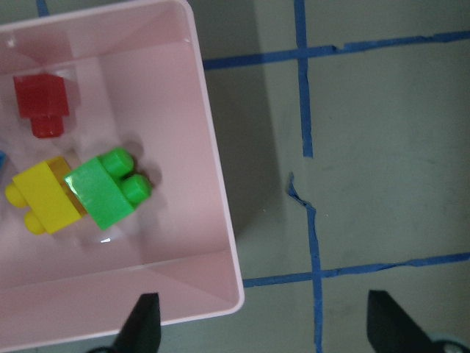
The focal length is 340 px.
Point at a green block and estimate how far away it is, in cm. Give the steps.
Pixel: (110, 194)
Endpoints: (91, 159), (129, 213)
Span in the image = √((129 − 91)² + (213 − 159)²) = 66 px
Physical span ≈ 6.1 cm
Distance from the camera = focal length × physical span ÷ span in the image = 340 × 6.1 ÷ 66 = 31.4 cm
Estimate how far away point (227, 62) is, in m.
0.334
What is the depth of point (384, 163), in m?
0.359
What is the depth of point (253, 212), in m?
0.365
